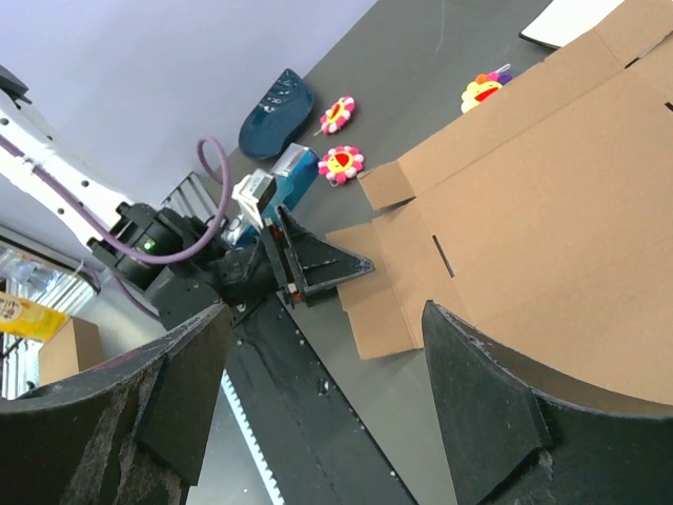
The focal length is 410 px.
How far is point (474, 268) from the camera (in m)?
0.44
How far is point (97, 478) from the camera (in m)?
0.07
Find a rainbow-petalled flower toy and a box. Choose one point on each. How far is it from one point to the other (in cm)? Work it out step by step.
Rainbow-petalled flower toy: pixel (342, 163), depth ≈ 60.0 cm
Box: pixel (74, 349), depth ≈ 66.6 cm
Difference across the image ≈ 52.3 cm
Depth difference = 66.6 - 60.0 = 6.6 cm
Total distance = sqrt(difference across the image^2 + depth difference^2) = sqrt(52.3^2 + 6.6^2) = 52.7 cm
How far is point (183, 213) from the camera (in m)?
0.79
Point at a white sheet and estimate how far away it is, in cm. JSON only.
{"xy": [564, 20], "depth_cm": 50.7}
